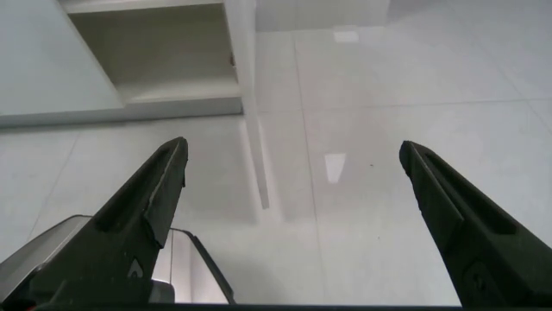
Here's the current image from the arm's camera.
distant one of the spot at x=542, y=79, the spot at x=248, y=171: spot at x=542, y=79
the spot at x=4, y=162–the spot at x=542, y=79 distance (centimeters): 188.8
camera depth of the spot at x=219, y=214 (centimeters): 77.3
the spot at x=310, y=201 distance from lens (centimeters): 78.1
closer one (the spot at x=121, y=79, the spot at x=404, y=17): spot at x=121, y=79
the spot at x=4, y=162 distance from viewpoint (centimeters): 92.4
